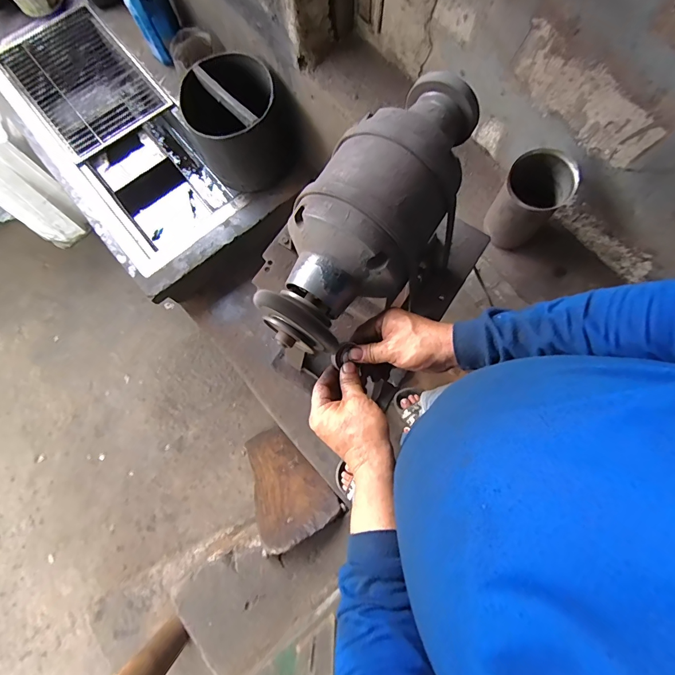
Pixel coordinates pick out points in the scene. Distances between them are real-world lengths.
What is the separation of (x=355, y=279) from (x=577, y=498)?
0.301 metres

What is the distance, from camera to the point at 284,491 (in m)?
1.433

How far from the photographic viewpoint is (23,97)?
4.916ft

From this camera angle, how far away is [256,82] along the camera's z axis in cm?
115.5

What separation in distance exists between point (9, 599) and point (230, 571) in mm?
1706

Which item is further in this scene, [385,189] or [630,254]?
[630,254]

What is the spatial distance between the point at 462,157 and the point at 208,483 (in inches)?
75.28

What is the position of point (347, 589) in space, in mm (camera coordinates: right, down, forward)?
(9, 229, 348)

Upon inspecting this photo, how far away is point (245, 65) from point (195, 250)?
590 millimetres

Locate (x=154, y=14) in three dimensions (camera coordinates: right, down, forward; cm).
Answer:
(-65.0, -114.6, 135.6)

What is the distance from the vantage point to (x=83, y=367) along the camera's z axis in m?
2.065

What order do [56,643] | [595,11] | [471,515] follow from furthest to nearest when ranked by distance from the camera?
[56,643] → [595,11] → [471,515]

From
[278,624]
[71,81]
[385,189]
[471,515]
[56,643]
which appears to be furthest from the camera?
[56,643]

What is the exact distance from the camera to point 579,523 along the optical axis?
0.202 meters

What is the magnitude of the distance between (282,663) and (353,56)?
1.721 meters

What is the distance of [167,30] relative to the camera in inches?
55.81

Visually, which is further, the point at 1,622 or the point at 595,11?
the point at 1,622

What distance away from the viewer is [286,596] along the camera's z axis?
1.200 meters

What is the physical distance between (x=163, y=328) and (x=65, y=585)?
138.6 centimetres

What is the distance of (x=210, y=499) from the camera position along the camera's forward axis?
198.5cm

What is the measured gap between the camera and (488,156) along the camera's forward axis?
94.0 centimetres

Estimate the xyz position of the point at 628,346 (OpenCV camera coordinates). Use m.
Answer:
(0.254, 0.008, 0.334)
